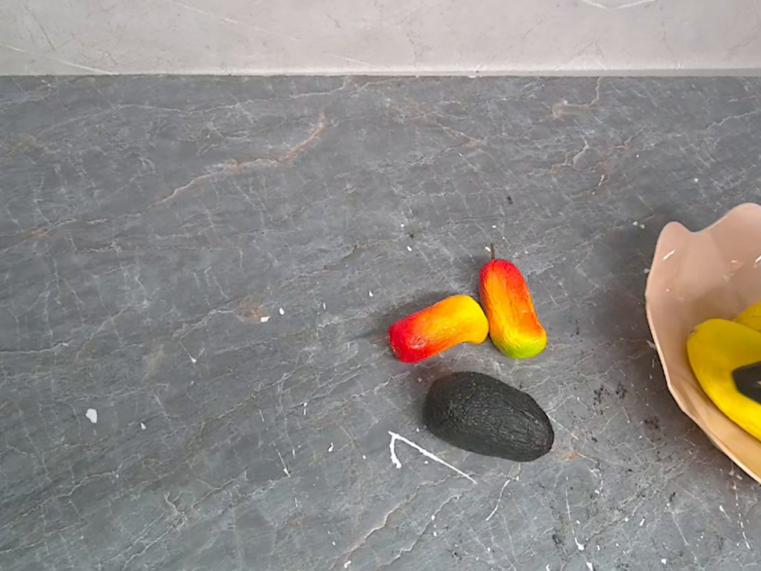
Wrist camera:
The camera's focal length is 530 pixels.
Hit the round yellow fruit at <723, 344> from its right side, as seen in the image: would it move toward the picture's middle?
yes
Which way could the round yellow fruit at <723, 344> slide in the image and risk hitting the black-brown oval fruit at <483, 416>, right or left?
left
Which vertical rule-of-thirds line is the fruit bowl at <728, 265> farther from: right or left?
left
